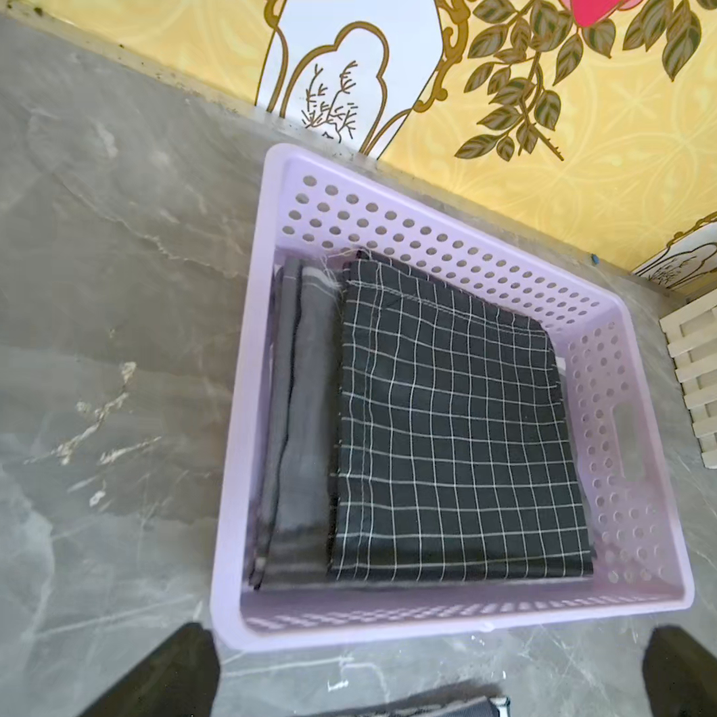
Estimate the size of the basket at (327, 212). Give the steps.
Actual size ≈ 25.4 cm
Opposite edges: (418, 203), (455, 632)
Size in the image = sqrt((455 - 418)^2 + (632 - 203)^2) = 431 px
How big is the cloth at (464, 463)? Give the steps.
Actual size ≈ 20.4 cm
Opposite edges: (460, 580), (471, 296)
Size in the image = sqrt((471 - 460)^2 + (580 - 296)^2) = 284 px
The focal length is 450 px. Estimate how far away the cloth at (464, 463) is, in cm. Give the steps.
Distance from the camera = focal length * actual size / size in the image = 450 * 20.4 / 284 = 32.3 cm
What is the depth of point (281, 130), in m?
0.394
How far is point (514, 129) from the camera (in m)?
0.452
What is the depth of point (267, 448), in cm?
27.0
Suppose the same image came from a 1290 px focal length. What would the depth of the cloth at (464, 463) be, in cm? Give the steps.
Distance from the camera = focal length * actual size / size in the image = 1290 * 20.4 / 284 = 92.7 cm
